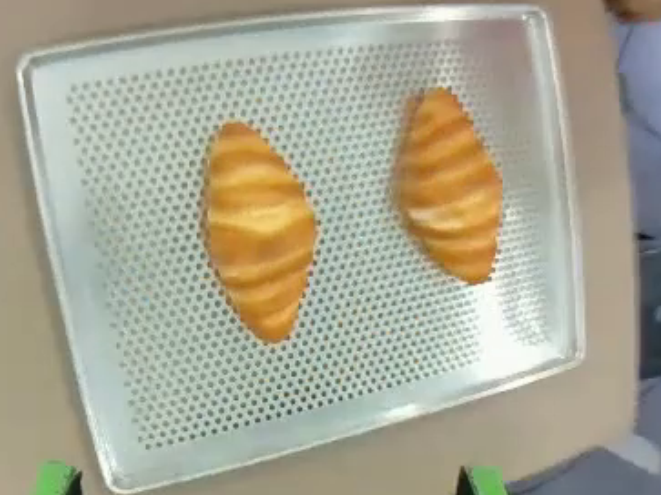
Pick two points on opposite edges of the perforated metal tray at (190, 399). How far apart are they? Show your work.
True size ≈ 30.8 cm
Edges: (277, 17), (347, 433)
Size in the image = √((347 − 277)² + (433 − 17)²) = 422 px
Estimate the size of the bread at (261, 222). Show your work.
True size ≈ 13.2 cm
Edges: (261, 137), (261, 339)
Size in the image = 339 − 137 = 202 px
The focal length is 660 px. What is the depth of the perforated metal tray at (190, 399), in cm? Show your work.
Distance from the camera = focal length × true size / size in the image = 660 × 30.8 / 422 = 48.2 cm
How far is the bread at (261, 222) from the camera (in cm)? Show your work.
Distance from the camera = focal length × true size / size in the image = 660 × 13.2 / 202 = 43.1 cm
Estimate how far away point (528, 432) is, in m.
0.55
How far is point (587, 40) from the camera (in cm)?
50.5
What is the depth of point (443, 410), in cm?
51.6
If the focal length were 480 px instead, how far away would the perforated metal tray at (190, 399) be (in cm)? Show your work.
Distance from the camera = focal length × true size / size in the image = 480 × 30.8 / 422 = 35.0 cm
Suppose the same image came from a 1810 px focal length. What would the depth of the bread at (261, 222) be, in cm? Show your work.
Distance from the camera = focal length × true size / size in the image = 1810 × 13.2 / 202 = 118.3 cm
